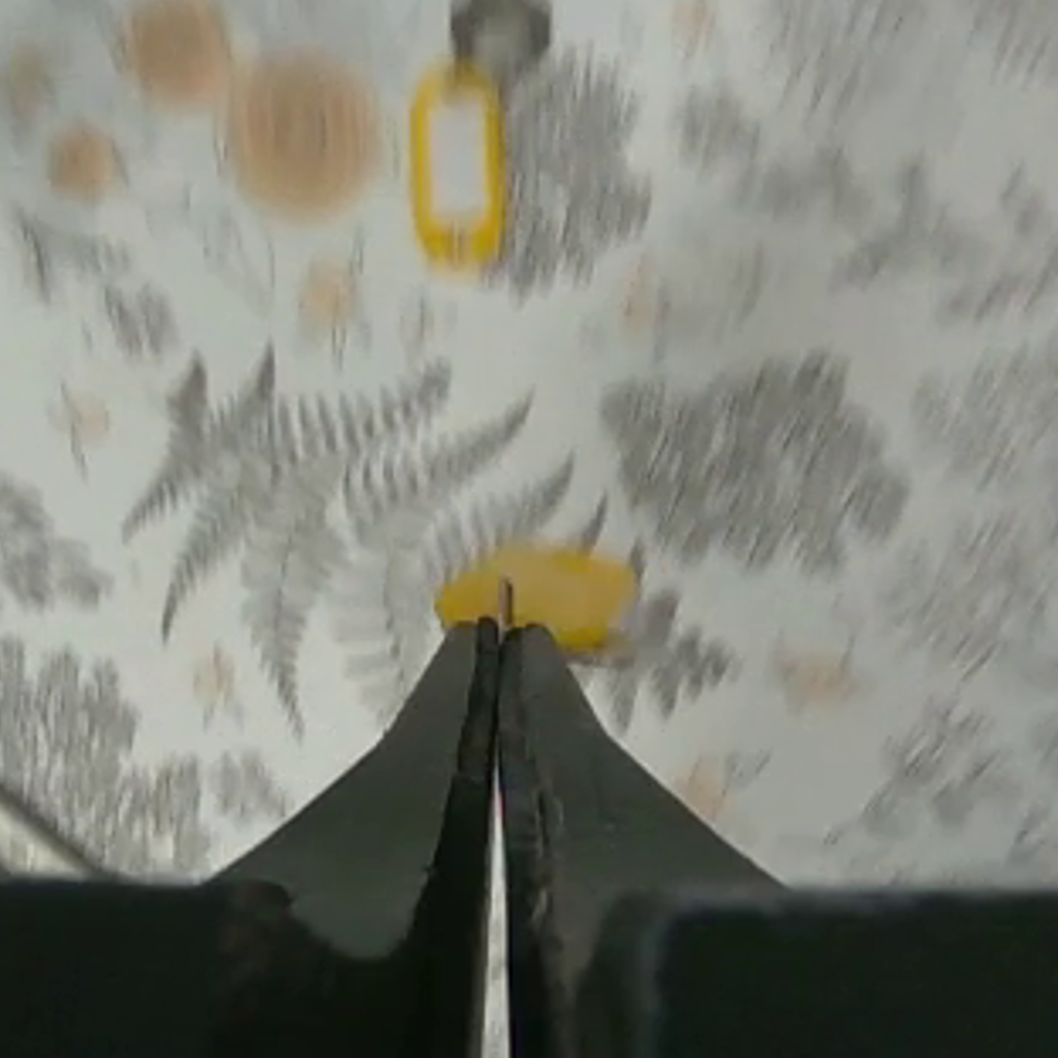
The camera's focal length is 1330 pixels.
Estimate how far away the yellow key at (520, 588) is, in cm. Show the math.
Actual span ~ 4.2 cm
Opposite edges: (460, 576), (627, 610)
Span in the image = sqrt((627 - 460)**2 + (610 - 576)**2) = 170 px
Depth = focal length * actual span / span in the image = 1330 * 4.2 / 170 = 32.9 cm
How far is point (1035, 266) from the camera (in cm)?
31.2
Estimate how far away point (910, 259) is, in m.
0.32
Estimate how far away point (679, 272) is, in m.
0.32
